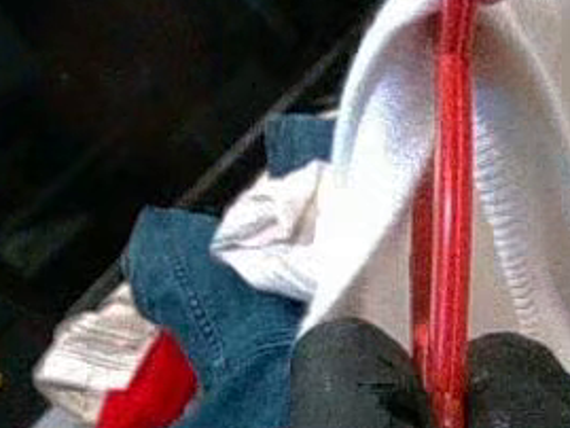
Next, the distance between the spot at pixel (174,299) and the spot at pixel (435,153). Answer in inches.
That's roughly 21.2 in.
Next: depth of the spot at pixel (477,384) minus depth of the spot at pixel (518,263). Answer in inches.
Something like -1.2 in.
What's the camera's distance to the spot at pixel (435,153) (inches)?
Looks like 3.8 in.
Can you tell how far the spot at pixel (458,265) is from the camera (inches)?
About 3.5 in.
